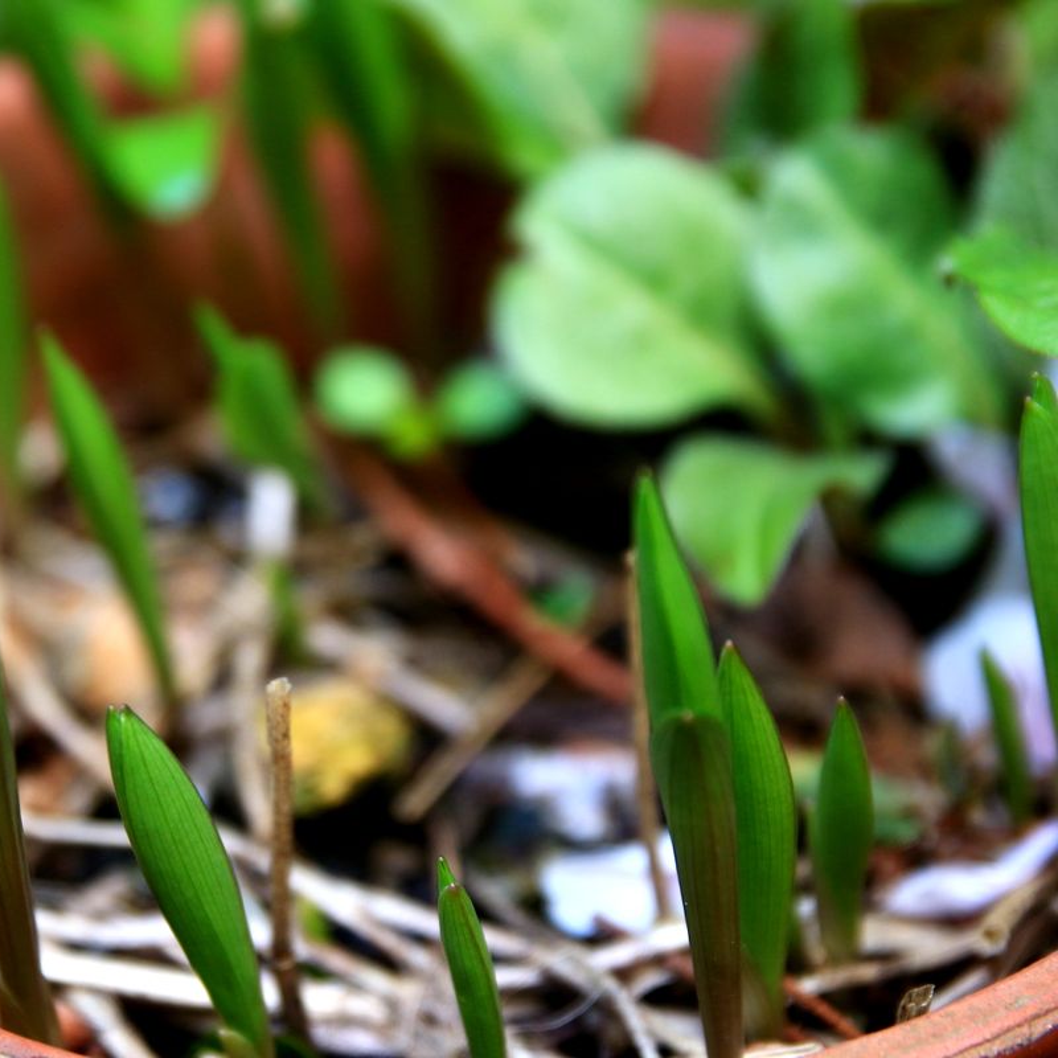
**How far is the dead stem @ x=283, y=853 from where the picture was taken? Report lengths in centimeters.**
approx. 32.6 centimetres

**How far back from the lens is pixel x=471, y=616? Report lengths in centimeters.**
approx. 43.9 centimetres

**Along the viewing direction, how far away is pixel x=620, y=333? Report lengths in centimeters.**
approx. 41.7 centimetres

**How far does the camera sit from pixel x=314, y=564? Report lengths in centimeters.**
approx. 45.4 centimetres

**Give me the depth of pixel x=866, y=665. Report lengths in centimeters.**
approx. 40.7 centimetres

